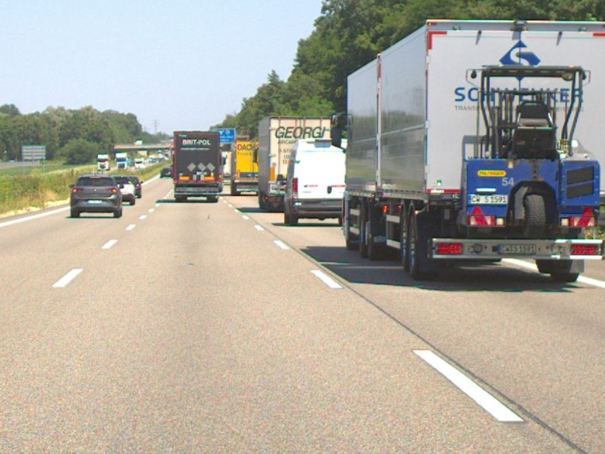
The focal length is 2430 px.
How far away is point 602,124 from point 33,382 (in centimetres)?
1573

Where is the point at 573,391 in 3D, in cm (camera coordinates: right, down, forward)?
(190, 114, 1718)

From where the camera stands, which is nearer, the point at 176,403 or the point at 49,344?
the point at 176,403

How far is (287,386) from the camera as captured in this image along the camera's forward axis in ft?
57.1

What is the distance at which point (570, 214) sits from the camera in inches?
1201

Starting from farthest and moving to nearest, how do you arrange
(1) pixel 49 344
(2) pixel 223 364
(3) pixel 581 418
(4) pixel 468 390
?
(1) pixel 49 344 > (2) pixel 223 364 > (4) pixel 468 390 > (3) pixel 581 418

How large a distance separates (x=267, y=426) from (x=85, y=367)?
15.1ft

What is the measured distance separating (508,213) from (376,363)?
37.4 feet

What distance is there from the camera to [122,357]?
1990 centimetres

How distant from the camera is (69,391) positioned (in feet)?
55.1

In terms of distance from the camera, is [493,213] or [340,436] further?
[493,213]

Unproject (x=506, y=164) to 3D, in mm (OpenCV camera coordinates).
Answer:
(2561, -783, 30610)

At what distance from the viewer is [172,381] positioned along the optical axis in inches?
695

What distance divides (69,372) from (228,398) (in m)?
2.39

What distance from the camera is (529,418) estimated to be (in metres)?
15.3

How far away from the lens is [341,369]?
18963 mm

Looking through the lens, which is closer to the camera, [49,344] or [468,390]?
[468,390]

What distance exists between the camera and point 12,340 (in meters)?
21.8

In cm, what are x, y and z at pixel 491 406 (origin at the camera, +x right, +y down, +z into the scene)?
(123, 116, 1592)

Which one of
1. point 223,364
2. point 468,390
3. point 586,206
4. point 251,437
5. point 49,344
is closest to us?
point 251,437

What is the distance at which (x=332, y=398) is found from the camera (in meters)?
16.4

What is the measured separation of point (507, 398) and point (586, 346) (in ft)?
17.8

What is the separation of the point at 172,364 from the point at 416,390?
2797 mm
